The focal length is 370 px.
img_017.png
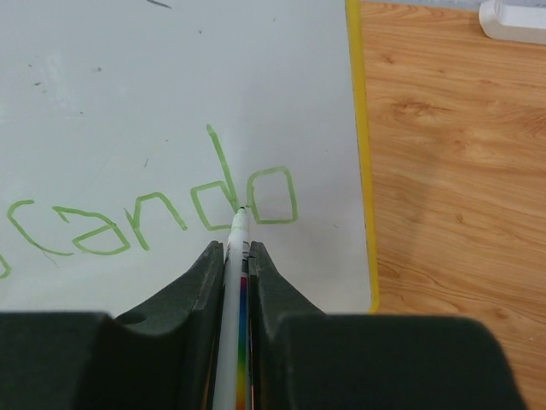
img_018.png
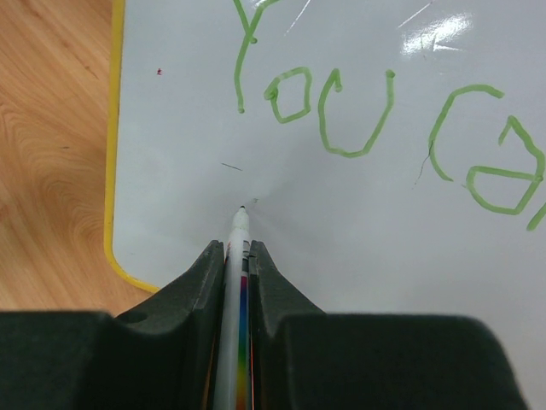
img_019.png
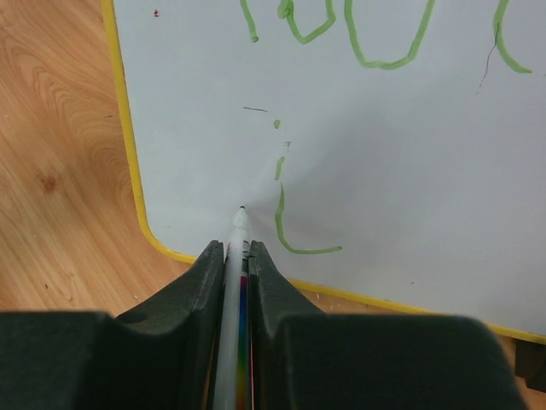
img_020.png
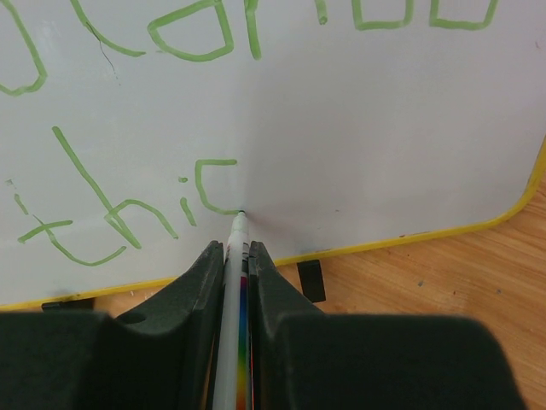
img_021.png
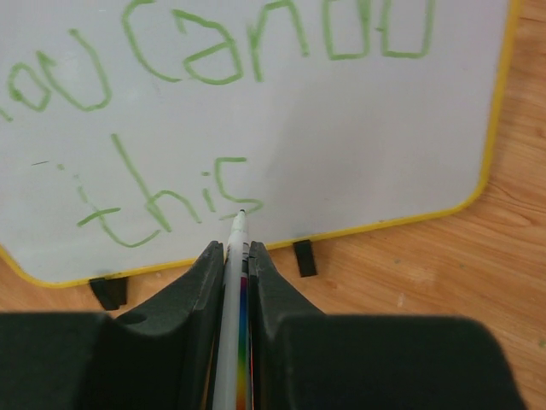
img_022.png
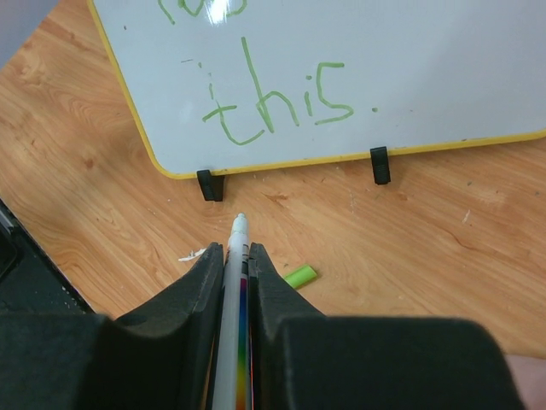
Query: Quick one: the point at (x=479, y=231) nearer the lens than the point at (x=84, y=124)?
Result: yes
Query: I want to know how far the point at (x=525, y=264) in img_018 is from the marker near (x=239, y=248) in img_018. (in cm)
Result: about 15.1 cm
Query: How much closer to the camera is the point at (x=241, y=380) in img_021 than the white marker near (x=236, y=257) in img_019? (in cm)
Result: 4.7 cm
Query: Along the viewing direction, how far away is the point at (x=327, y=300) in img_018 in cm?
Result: about 21.5 cm
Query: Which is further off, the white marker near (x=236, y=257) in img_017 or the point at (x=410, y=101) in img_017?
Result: the point at (x=410, y=101) in img_017
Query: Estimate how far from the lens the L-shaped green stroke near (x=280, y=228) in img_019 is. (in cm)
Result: about 20.2 cm
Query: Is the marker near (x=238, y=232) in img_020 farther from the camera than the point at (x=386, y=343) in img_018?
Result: yes
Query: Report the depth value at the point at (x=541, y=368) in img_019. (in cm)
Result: about 19.6 cm
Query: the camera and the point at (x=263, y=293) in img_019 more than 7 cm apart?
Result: yes
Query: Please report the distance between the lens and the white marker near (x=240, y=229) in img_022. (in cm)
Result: about 16.0 cm
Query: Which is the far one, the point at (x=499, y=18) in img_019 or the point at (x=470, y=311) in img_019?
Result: the point at (x=470, y=311) in img_019
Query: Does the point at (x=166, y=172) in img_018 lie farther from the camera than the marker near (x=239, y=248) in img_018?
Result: yes
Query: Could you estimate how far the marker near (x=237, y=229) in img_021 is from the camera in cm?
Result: about 15.8 cm
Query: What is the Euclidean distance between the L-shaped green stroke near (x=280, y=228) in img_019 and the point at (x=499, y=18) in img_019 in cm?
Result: about 13.0 cm
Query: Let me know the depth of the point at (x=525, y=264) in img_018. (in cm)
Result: about 19.1 cm
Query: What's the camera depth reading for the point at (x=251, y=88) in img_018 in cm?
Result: about 16.6 cm
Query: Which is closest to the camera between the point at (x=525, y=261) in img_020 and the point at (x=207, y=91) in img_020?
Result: the point at (x=207, y=91) in img_020
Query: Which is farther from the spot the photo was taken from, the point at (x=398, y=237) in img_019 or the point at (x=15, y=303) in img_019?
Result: the point at (x=15, y=303) in img_019
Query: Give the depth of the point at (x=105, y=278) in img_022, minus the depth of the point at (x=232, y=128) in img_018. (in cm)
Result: 20.7 cm
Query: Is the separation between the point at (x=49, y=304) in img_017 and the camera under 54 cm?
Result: yes
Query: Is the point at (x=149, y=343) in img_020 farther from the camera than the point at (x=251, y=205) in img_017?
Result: no
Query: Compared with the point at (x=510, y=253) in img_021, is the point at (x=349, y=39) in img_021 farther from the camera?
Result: no
